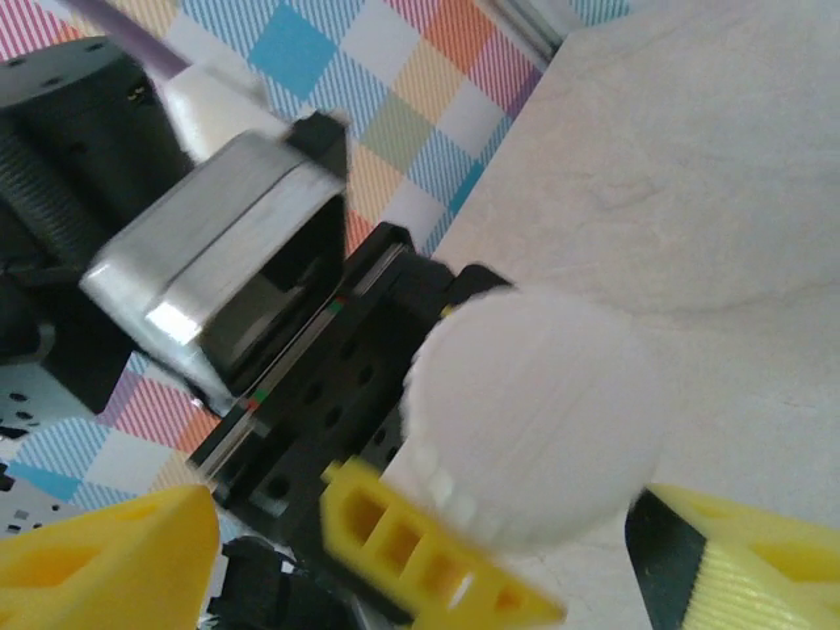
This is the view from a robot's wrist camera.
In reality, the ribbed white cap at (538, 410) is 3.9 centimetres wide.
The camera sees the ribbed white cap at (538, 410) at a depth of 7.9 centimetres.
